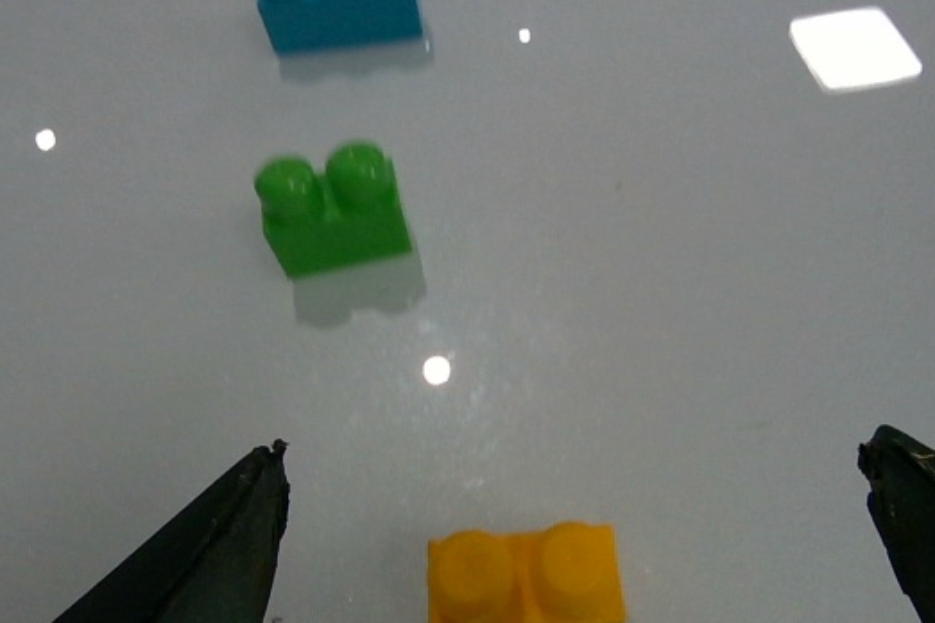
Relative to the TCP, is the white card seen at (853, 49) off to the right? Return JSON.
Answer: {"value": true}
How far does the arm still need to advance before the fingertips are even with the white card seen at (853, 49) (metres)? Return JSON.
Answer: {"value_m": 0.359}
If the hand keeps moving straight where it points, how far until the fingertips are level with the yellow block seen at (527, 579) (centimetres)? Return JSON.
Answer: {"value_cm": 6.8}
